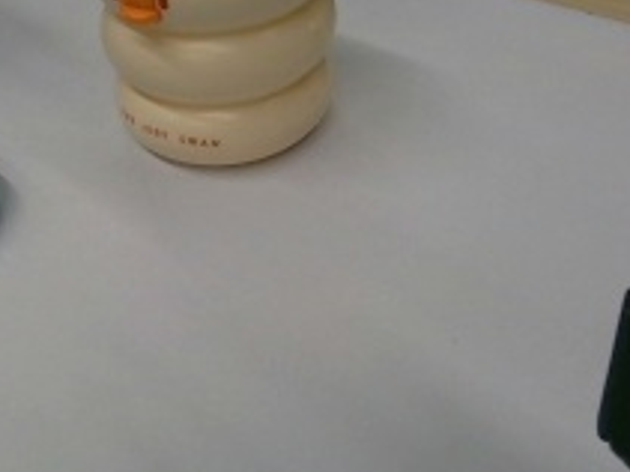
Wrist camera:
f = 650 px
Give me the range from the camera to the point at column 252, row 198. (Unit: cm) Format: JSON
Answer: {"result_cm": 28}
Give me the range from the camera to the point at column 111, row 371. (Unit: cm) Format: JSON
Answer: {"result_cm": 22}
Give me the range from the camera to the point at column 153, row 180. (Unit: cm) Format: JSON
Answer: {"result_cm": 29}
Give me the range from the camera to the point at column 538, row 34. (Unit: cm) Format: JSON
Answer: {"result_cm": 38}
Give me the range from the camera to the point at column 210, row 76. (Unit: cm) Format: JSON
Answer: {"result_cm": 25}
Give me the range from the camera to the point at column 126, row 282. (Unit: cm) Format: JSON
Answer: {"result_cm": 25}
